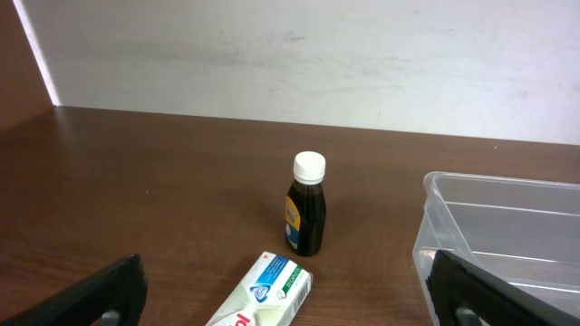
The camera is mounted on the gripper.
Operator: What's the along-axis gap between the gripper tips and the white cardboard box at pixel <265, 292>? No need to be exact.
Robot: 10 centimeters
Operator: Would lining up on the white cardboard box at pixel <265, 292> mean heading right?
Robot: no
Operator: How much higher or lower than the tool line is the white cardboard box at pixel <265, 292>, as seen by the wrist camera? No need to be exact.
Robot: down: 13 centimeters
